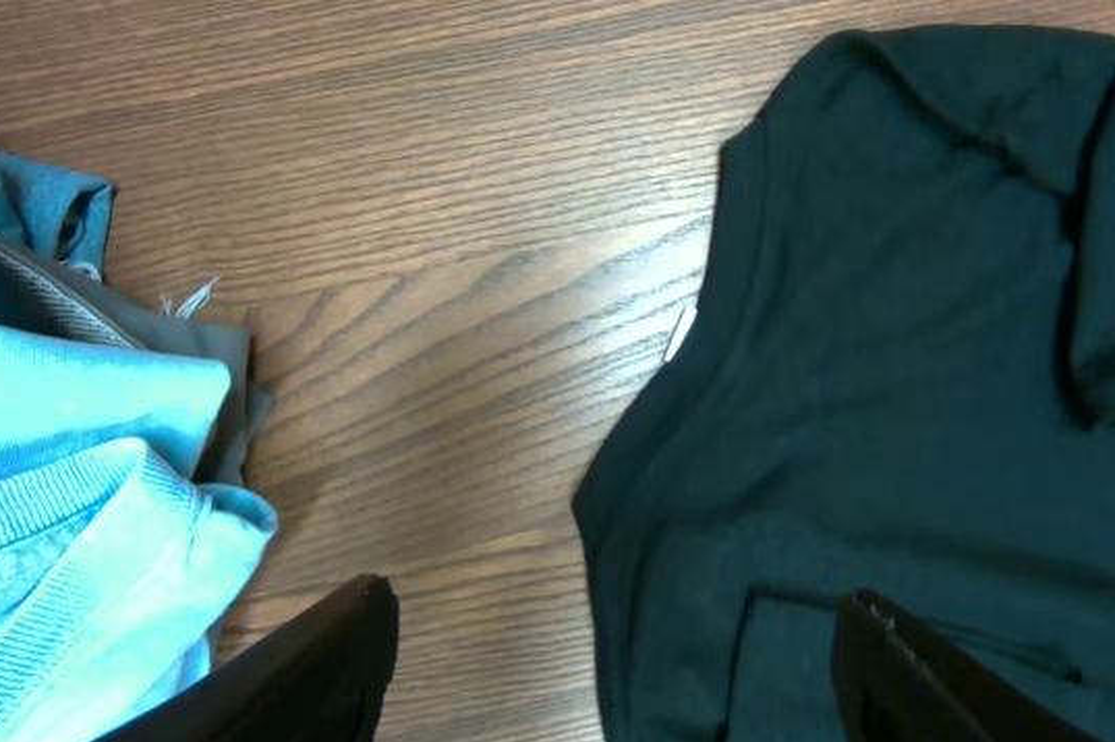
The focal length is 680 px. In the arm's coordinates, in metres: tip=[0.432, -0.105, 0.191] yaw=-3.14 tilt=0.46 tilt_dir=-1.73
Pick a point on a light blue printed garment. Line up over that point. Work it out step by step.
Light blue printed garment: at (59, 541)
Going straight down, the gripper lands at: (582, 449)
Error right in the image: about -0.133 m
Error up in the image: about -0.010 m
Image right, in the arm's axes = (cos(yaw), sin(yaw)) = (cos(-3.14), sin(-3.14)) = (-1.000, -0.002)
Image up, in the arm's axes = (-sin(yaw), cos(yaw)) = (0.002, -1.000)
Move = error right * image right + error up * image up = -0.133 * (-1.000, -0.002) + (-0.010) * (0.002, -1.000) = (0.133, 0.010) m
Target = tip + move = (0.432, -0.105) + (0.133, 0.010) = (0.565, -0.095) m
Distance to move = sqrt(0.133^2 + 0.010^2) = 0.133 m
Lined up before the move (within 0.02 m)? 0.133 >= 0.02, so no
